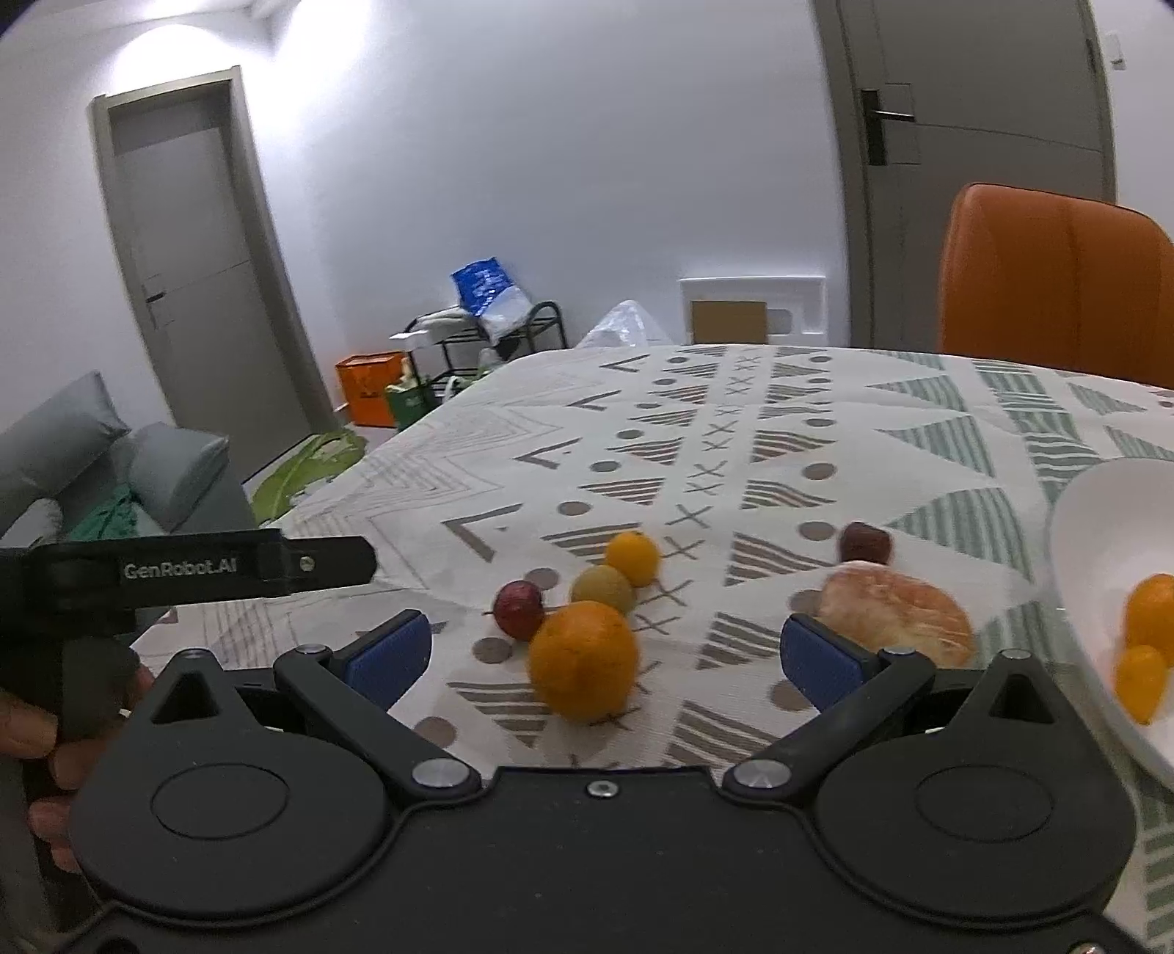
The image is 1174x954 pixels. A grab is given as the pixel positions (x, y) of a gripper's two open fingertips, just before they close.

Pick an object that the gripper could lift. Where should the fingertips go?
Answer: [[509, 704], [668, 653]]

